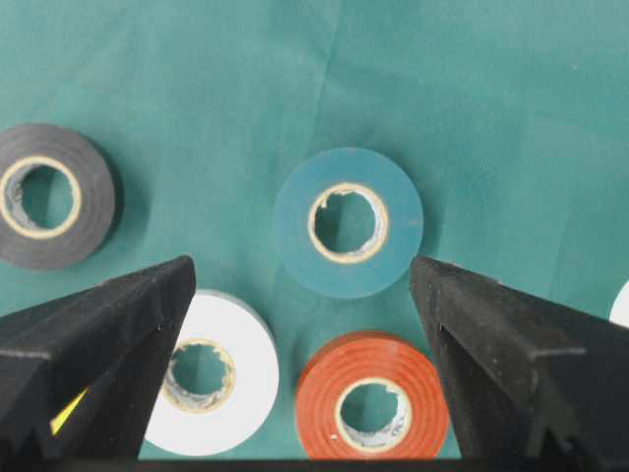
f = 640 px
**what depth is the spot at column 286, row 392 at
Report lengths in cm.**
32.2 cm

**From this vantage point, how far off is the spot at column 554, row 386? Report lengths in cm.**
8.0 cm

**what is distance of the spot at column 344, row 178 to the camera
Report lengths in cm.**
29.2 cm

**How far does the camera sit from the spot at column 157, row 442? Report lengths in cm.**
29.7 cm

**What is the depth value of the spot at column 584, row 202? Report lengths in cm.**
31.9 cm

**Find the depth of the spot at column 116, row 306. Report lengths in cm.**
11.0 cm

